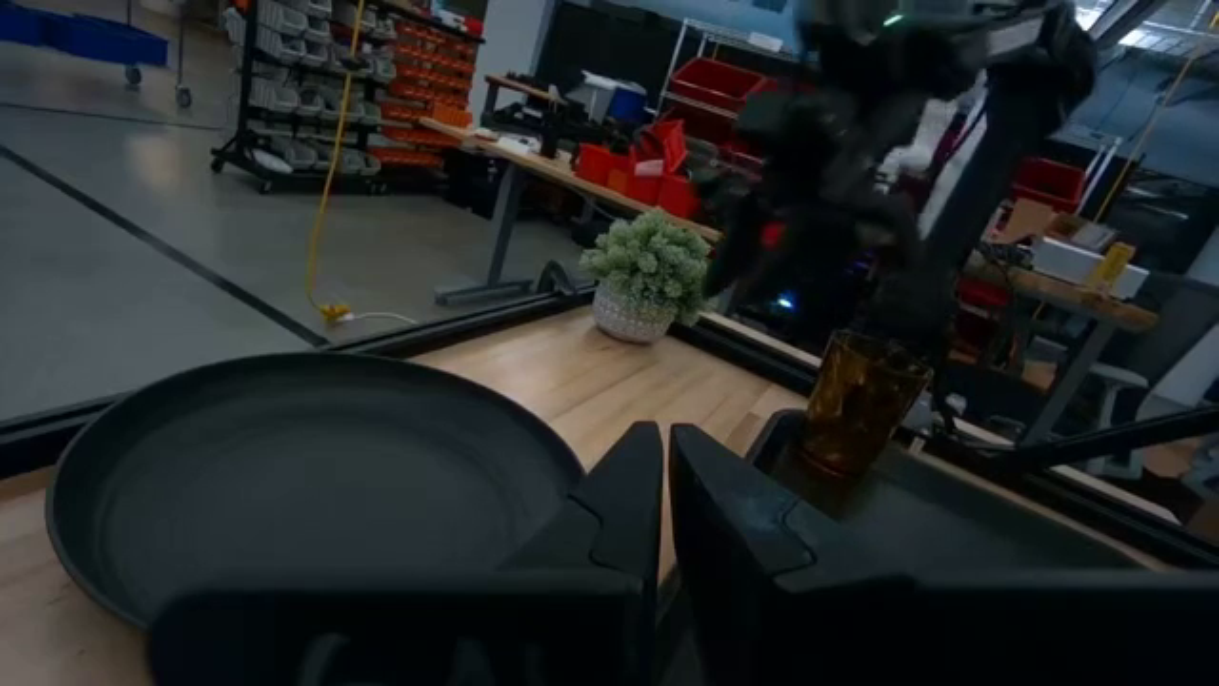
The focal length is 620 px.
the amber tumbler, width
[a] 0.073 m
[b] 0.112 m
[a]

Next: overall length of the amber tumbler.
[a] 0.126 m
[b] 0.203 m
[a]

